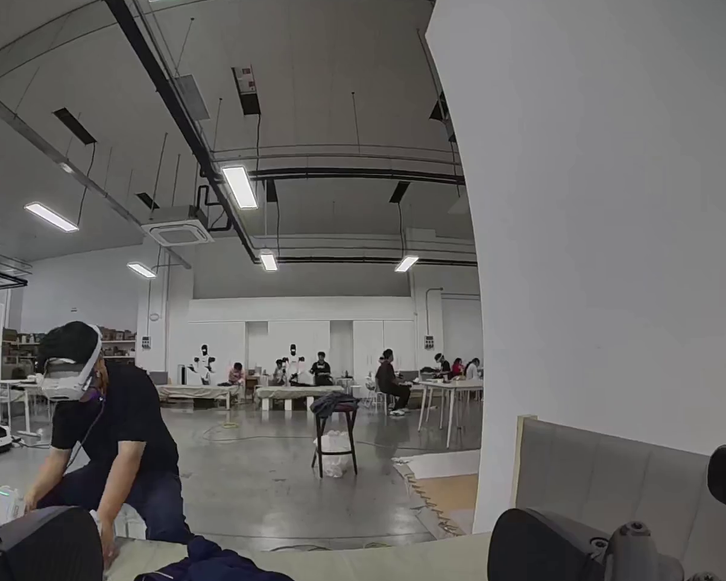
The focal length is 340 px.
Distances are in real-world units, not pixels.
(1) Estimate the distance that separates the point at 105,104 and the point at 269,576. Tell me briefly.
Solution: I get 6.63 meters.
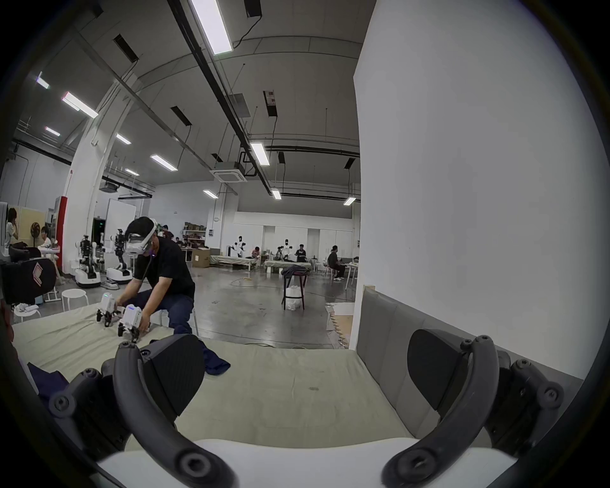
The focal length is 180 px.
(2) Estimate the distance that separates the point at 204,173 and the point at 220,196. Tell me briefly.
Solution: I get 1.74 meters.
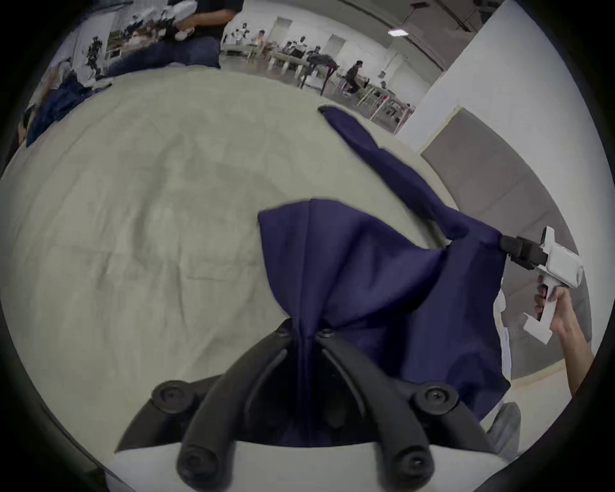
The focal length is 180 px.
(3) Estimate the distance that separates the point at 215,115 and the point at 459,181. Tell me briefly.
Solution: I get 0.86 meters.
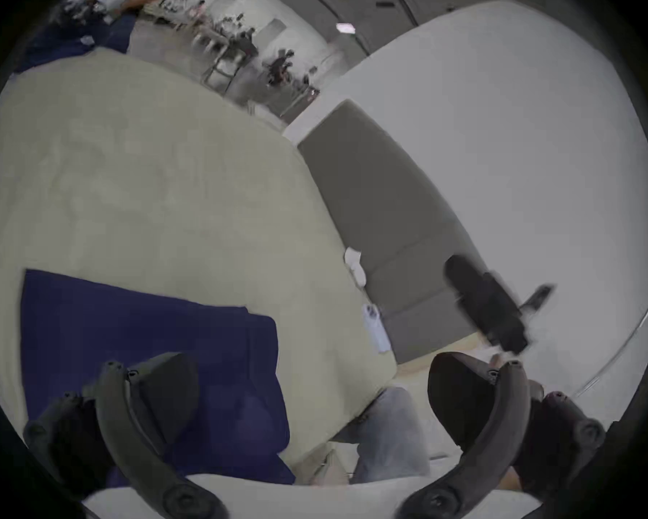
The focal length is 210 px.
(4) Estimate the distance that separates the point at 246,315 and the point at 350,396. Tell me briefly.
Solution: I get 0.27 meters.
